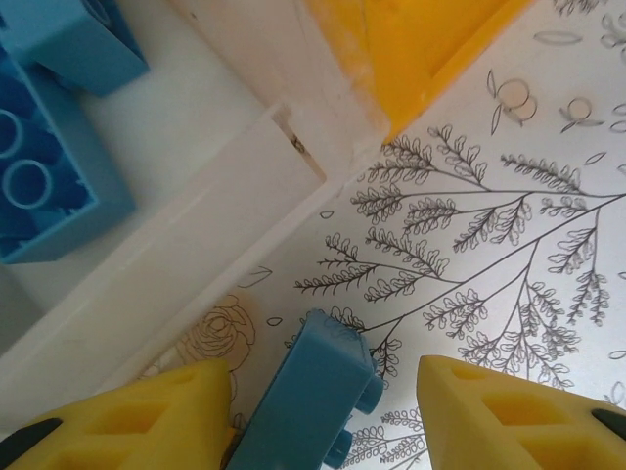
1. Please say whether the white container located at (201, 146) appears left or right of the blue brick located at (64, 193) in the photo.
right
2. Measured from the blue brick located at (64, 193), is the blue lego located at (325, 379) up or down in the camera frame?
down
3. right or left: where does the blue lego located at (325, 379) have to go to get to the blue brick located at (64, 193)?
left
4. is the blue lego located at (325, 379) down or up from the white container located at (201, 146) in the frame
down
